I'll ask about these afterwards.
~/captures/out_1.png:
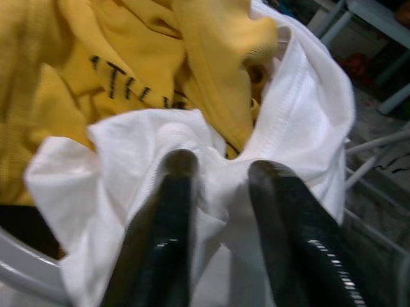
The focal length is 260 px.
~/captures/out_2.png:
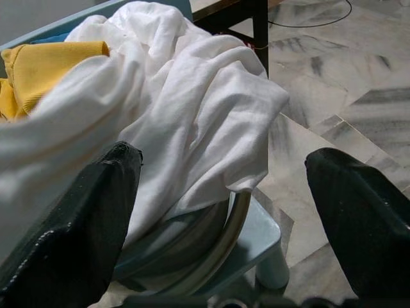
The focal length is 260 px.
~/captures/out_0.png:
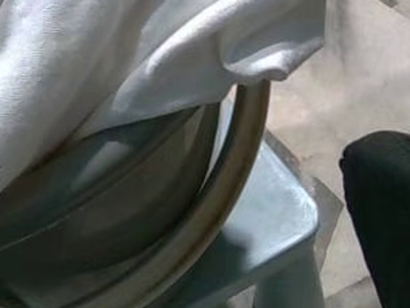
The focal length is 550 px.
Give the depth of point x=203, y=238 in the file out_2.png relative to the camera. approximately 28.7 centimeters
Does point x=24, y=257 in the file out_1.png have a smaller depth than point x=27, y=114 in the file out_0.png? yes
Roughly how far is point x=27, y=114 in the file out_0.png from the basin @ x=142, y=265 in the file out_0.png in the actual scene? approximately 14.3 centimeters
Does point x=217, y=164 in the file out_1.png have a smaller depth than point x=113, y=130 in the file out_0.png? yes
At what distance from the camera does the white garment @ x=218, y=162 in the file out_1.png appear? approximately 13.4 centimeters
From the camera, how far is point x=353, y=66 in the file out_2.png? approximately 104.9 centimeters
